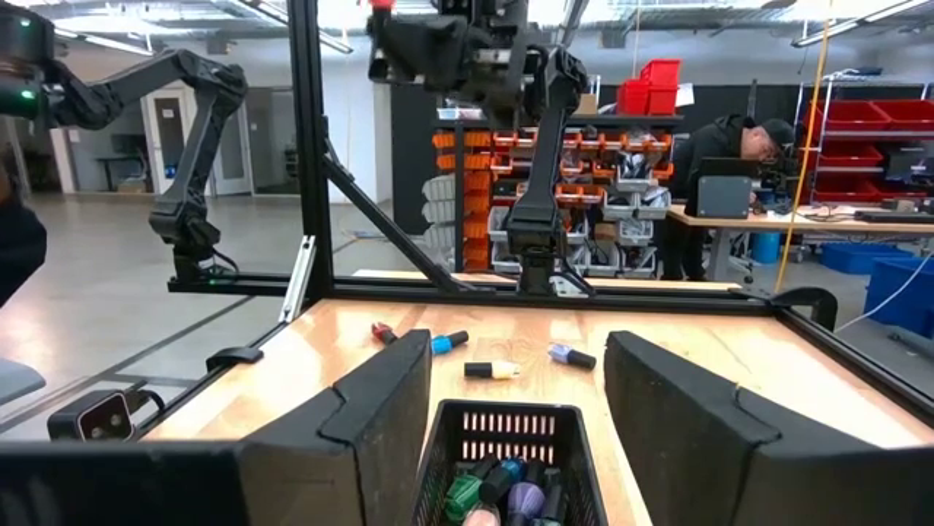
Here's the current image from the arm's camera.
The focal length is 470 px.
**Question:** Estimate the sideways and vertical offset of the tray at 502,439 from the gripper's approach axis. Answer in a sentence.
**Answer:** To line the gripper up with the tray at 502,439 in its own frame, it should move 0.7 in to the right and 8.3 in down.

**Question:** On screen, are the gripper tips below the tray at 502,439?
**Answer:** No.

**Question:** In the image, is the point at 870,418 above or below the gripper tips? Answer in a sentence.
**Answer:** In the image, the point at 870,418 is below the gripper tips.

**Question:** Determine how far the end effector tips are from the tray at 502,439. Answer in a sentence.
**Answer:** The Euclidean distance from the gripper fingertips to the tray at 502,439 is 11.9 in.

